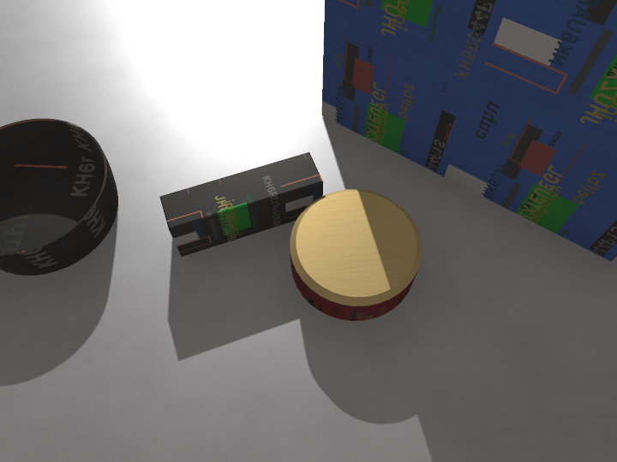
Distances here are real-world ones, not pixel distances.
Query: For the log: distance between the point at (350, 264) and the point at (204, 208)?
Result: 10.1 cm
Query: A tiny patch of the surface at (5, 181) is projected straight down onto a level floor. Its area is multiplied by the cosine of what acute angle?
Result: 0°
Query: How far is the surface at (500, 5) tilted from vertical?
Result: 0°
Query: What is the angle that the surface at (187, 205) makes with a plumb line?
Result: 90°
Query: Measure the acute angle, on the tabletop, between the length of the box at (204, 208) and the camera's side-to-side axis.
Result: 20°
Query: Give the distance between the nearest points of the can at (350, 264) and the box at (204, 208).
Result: 0.5 cm
